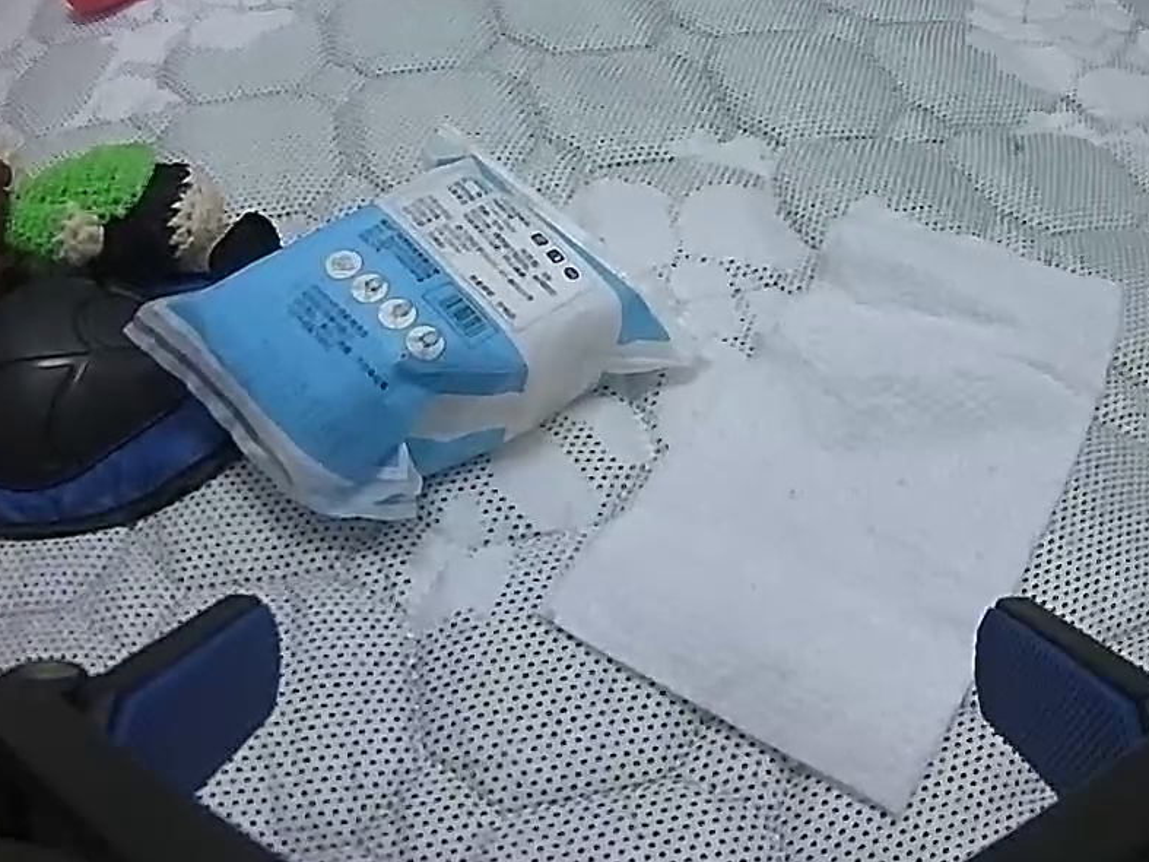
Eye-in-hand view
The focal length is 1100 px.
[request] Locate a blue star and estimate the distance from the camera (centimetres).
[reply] No blue star visible.
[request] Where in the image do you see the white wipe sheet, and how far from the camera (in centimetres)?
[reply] x=850, y=472, 28.5 cm
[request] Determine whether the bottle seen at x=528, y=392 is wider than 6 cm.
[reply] No bottle visible.
